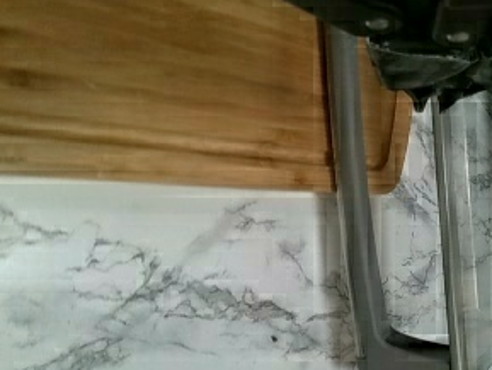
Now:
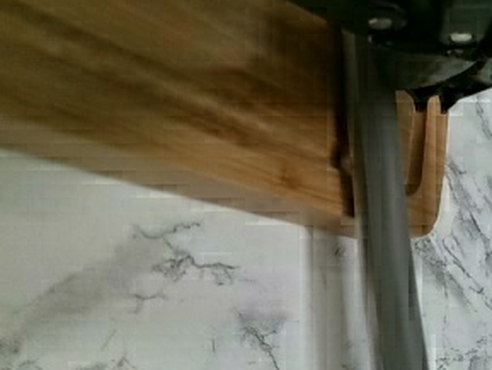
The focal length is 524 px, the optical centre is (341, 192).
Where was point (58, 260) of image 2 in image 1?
[193, 229]
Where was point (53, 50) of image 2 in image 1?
[182, 145]
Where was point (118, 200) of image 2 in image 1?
[215, 197]
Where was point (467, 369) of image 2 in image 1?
[428, 262]
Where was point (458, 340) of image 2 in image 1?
[422, 245]
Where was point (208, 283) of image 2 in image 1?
[262, 231]
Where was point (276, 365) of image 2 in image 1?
[301, 268]
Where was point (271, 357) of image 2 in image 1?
[298, 264]
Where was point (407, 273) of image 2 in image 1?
[365, 225]
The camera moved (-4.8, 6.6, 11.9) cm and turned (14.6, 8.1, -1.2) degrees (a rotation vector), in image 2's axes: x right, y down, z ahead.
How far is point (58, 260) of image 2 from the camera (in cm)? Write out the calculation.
Match in image 1: (193, 229)
Lens distortion: small
Corrected for the turn = (193, 229) rotated by (-14.6, -8.1, 1.2) degrees = (96, 371)
Parallax in y = 371 - 260 = 111 px
Pixels from centre = 371 - 192 = 179 px
Depth = (focal length * move down - pixels from centre * move ahead) / parallax = (524 * 6.6 - 179 * 11.9) / 111 = (3458.4 - 2130.1) / 111 = 1328.3 / 111 = 12.0 cm
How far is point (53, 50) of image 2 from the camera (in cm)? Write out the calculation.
Match in image 1: (182, 145)
Lens distortion: small
Corrected for the turn = (182, 145) rotated by (-14.6, -8.1, 1.2) degrees = (94, 276)
Parallax in y = 276 - 50 = 226 px
Pixels from centre = 276 - 192 = 84 px
Depth = (focal length * move down - pixels from centre * move ahead) / parallax = (524 * 6.6 - 84 * 11.9) / 226 = (3458.4 - 999.6) / 226 = 2458.8 / 226 = 10.9 cm
